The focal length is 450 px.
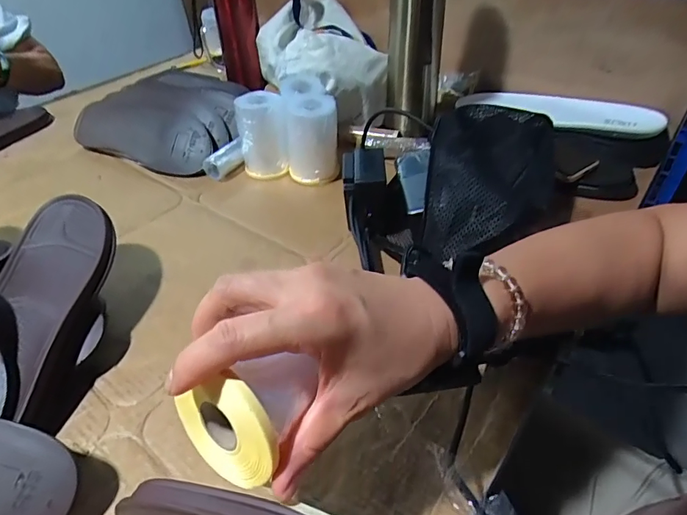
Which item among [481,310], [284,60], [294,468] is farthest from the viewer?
[284,60]

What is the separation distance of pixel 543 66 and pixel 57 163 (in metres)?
0.78

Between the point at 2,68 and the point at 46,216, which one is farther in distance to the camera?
the point at 2,68

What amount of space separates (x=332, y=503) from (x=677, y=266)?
28.8 centimetres

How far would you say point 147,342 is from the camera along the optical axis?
425 mm

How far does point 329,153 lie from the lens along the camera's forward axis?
1.987 feet

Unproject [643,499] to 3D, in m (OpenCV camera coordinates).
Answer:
(0.289, 0.233, 0.433)

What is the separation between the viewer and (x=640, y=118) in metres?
0.62

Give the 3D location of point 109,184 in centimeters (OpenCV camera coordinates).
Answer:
(-34.3, -10.7, 65.9)

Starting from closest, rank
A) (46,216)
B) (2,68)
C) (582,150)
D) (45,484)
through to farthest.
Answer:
(45,484) < (46,216) < (582,150) < (2,68)

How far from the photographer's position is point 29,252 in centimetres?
44.6

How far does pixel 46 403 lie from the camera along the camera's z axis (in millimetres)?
368

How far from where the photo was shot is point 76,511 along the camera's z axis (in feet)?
1.02

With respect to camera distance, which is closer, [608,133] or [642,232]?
[642,232]

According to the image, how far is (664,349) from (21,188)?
853 millimetres

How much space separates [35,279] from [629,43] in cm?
76.1

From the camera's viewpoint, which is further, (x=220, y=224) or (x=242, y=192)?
(x=242, y=192)

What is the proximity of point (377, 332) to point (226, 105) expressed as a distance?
580mm

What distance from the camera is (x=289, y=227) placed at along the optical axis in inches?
22.14

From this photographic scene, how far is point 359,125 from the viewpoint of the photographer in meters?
0.72

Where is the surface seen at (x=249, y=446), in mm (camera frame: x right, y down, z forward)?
(-45, 91, 216)

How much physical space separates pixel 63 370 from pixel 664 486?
0.57m

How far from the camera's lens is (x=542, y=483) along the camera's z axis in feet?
1.69
